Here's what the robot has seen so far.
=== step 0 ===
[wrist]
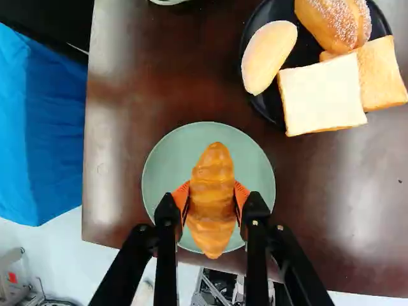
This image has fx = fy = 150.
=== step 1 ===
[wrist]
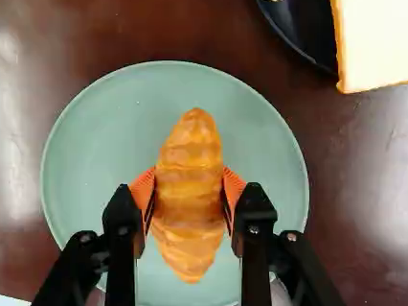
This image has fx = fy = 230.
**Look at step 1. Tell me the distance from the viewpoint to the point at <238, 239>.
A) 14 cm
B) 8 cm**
A)

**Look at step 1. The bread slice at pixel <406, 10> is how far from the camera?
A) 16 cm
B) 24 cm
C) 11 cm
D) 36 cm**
A)

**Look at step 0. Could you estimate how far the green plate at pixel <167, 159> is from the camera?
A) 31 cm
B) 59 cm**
A)

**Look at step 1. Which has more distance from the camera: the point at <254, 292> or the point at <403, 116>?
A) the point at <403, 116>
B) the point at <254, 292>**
A)

